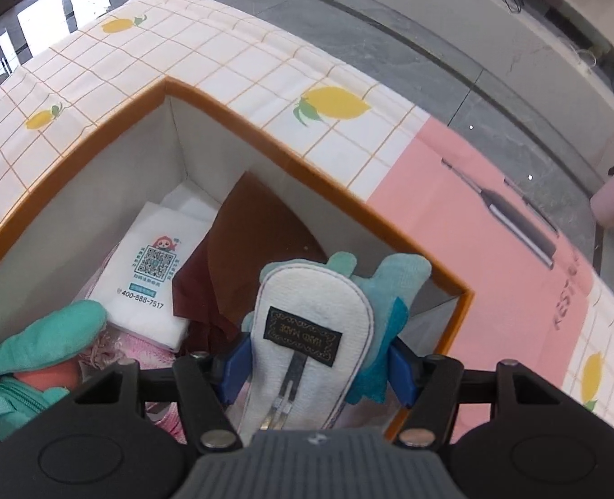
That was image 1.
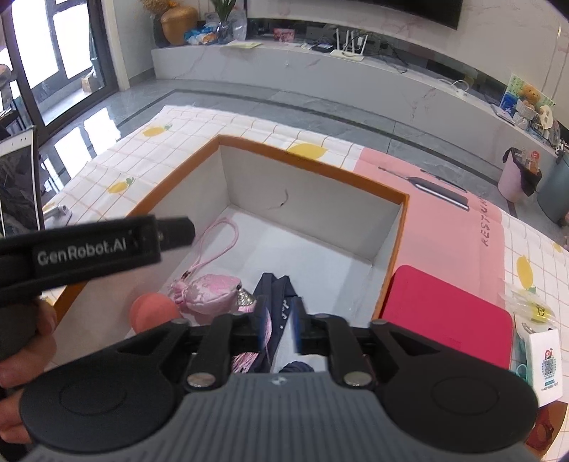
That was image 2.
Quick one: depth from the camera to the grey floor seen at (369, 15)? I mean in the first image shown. 111.1 centimetres from the camera.
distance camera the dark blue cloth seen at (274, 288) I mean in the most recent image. The camera is 26.9 centimetres from the dark blue cloth seen at (274, 288).
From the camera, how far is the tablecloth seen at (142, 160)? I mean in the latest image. About 42.8 centimetres from the camera.
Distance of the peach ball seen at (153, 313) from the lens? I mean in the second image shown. The camera is 21.9 centimetres from the peach ball seen at (153, 313).
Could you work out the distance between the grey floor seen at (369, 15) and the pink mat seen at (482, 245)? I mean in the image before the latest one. 125.0 centimetres or so.
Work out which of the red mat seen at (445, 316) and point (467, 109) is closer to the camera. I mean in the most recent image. The red mat seen at (445, 316) is in front.
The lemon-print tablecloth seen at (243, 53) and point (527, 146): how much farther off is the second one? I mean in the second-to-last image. 66.3 centimetres.
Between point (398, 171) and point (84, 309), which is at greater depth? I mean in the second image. That's point (398, 171).
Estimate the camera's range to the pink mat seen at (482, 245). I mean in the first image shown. About 29.1 centimetres from the camera.
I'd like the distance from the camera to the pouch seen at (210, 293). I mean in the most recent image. Looks like 22.6 centimetres.
